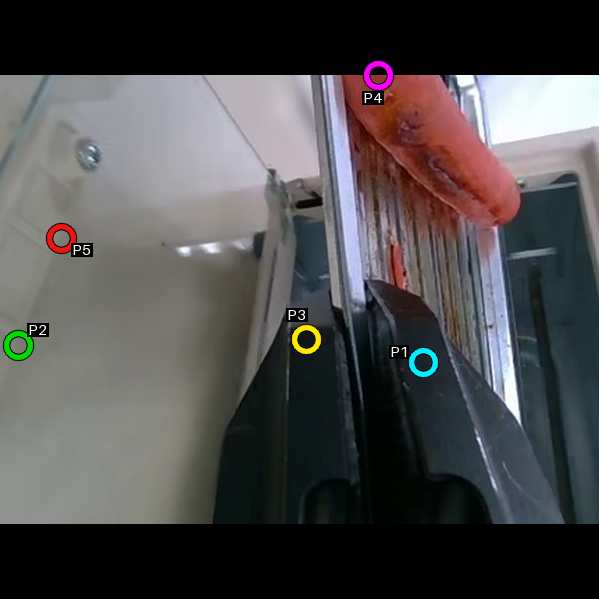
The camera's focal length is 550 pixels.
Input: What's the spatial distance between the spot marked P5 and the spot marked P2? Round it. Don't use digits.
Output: Four centimetres.
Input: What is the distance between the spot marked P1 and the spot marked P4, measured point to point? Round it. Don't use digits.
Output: Six centimetres.
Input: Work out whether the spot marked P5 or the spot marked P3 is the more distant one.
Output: The spot marked P5.
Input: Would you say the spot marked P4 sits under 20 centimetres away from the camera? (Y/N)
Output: Y.
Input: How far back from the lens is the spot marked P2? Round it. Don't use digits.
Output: Eighteen centimetres.
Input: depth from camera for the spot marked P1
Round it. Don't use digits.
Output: Seven centimetres.
